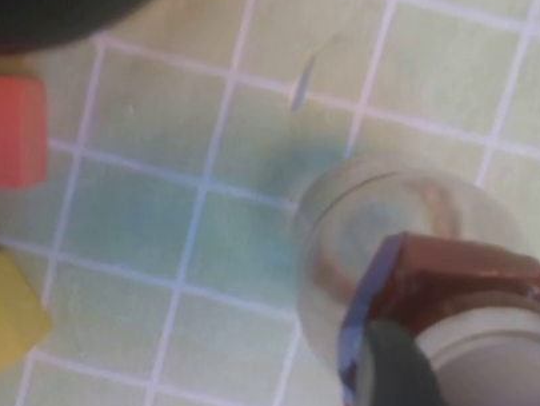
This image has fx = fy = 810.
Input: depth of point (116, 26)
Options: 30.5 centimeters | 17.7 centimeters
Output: 30.5 centimeters
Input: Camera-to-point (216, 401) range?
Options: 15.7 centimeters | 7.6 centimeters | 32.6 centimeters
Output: 32.6 centimeters
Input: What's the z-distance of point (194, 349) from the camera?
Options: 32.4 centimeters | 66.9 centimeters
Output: 32.4 centimeters
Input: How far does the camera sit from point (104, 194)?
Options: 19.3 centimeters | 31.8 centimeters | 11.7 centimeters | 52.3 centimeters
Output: 31.8 centimeters
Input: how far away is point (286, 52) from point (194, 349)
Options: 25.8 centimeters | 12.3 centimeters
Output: 12.3 centimeters
